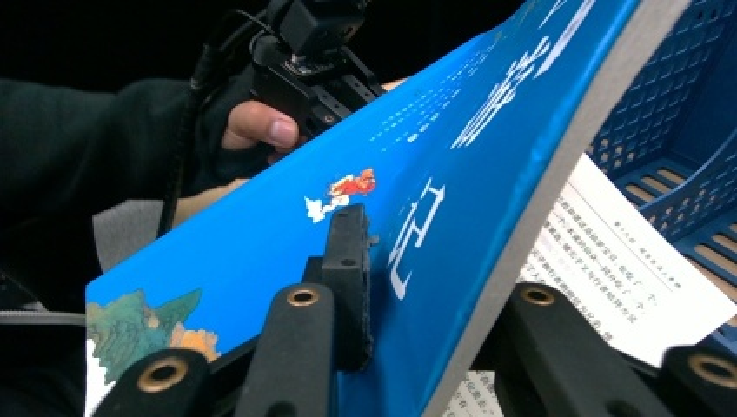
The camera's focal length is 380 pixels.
- pixel (508,341) distance from lens: 7 cm.
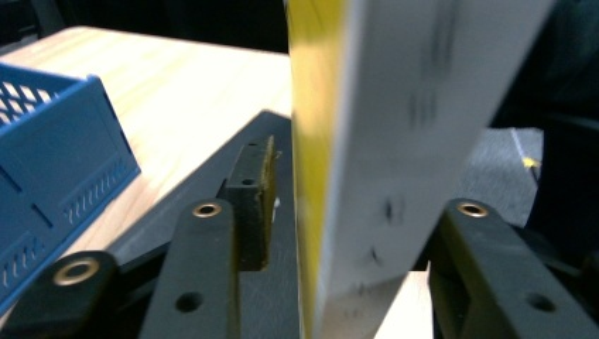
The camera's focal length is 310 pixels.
- pixel (106,62) distance from lens: 44 cm.
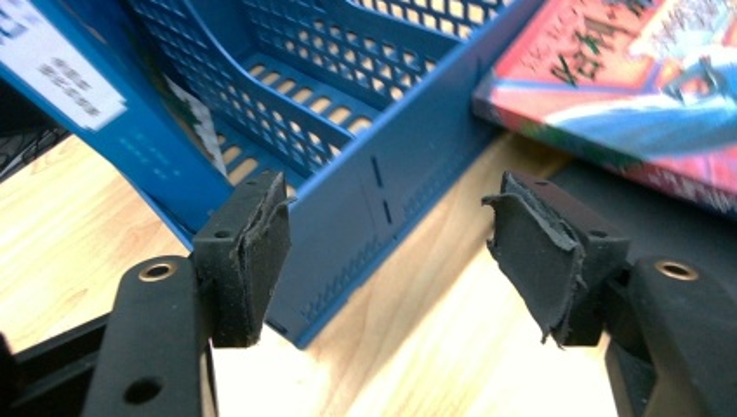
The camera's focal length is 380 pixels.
- pixel (134,127) distance from lens: 16 cm.
